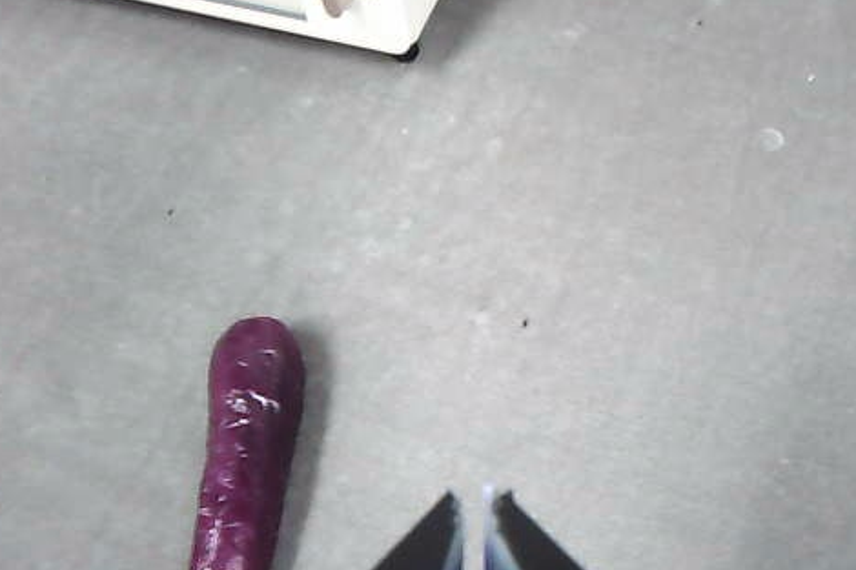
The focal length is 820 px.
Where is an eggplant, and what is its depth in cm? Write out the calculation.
Location: (246, 467)
Endpoints: (198, 490), (283, 500)
Size in the image = √((283 − 198)² + (500 − 490)²) = 86 px
Actual size ≈ 3.6 cm
Distance from the camera = focal length × actual size / size in the image = 820 × 3.6 / 86 = 34.3 cm
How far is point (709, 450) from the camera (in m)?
0.379
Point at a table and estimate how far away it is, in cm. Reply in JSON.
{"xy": [760, 337], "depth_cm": 40.3}
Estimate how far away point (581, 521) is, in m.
0.369
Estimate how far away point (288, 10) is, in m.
0.477
